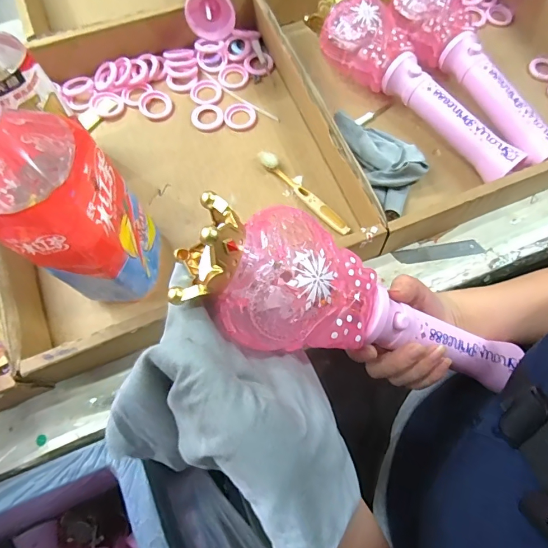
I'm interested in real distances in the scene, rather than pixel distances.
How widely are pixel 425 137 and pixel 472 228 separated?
0.426 feet

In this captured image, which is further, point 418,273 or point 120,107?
point 120,107

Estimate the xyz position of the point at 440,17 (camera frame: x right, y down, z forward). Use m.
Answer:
(0.198, -0.299, 0.459)

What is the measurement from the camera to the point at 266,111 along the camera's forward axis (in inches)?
19.82

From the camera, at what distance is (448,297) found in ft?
1.218

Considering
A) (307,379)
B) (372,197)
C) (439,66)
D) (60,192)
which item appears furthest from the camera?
(439,66)

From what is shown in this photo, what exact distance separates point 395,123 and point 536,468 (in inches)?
15.98

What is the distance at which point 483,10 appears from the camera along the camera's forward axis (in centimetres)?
53.8

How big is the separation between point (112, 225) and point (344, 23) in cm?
34.9

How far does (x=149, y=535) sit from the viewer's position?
12.83 inches

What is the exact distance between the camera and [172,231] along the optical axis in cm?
45.8

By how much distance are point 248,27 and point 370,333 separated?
0.466m

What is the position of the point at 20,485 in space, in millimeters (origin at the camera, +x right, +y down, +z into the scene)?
(-204, 175, 349)

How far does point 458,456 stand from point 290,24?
1.845ft

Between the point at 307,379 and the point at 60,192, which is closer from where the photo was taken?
the point at 307,379

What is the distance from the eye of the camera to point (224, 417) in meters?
0.194

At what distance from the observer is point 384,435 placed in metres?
0.447

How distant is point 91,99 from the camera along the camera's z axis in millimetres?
524

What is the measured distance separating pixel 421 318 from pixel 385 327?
0.036m

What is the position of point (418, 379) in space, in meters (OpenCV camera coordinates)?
(0.116, 0.083, 0.296)

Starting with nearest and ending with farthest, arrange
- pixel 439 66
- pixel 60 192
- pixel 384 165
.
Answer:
pixel 60 192 → pixel 384 165 → pixel 439 66

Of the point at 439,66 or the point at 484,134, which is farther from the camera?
the point at 439,66

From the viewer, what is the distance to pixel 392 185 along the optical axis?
432mm
